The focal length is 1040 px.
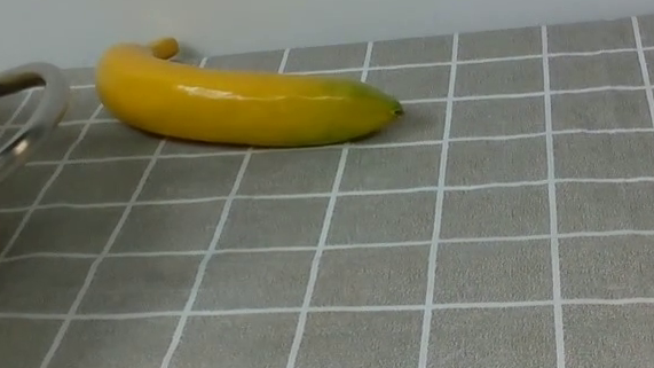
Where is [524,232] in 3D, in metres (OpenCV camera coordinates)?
(0.080, 0.020, 0.418)

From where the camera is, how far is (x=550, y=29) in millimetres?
566

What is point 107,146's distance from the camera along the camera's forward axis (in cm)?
54.1

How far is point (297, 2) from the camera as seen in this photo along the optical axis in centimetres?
58.7

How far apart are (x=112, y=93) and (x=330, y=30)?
13.4 cm

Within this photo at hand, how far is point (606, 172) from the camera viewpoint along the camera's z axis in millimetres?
442

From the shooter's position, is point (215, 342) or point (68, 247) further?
point (68, 247)

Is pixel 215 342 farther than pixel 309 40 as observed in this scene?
No

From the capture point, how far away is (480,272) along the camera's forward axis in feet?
1.316

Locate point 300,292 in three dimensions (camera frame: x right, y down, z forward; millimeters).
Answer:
(-10, 43, 411)

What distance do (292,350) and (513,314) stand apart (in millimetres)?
82

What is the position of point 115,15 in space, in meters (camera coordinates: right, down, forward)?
(-0.122, -0.097, 0.608)

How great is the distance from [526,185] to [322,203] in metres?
0.090

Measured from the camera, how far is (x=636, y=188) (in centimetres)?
42.8

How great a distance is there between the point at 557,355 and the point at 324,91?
18.7 cm

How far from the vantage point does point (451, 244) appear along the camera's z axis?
419 millimetres

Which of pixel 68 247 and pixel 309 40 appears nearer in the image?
pixel 68 247

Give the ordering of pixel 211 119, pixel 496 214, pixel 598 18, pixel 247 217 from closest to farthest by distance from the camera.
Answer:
pixel 496 214, pixel 247 217, pixel 211 119, pixel 598 18

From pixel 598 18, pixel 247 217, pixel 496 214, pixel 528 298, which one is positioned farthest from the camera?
pixel 598 18

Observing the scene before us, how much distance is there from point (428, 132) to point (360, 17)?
0.118 metres

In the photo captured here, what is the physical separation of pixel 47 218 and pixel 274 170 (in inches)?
4.25

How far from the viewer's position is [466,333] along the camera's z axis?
1.224ft

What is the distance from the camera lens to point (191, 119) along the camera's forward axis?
0.505m
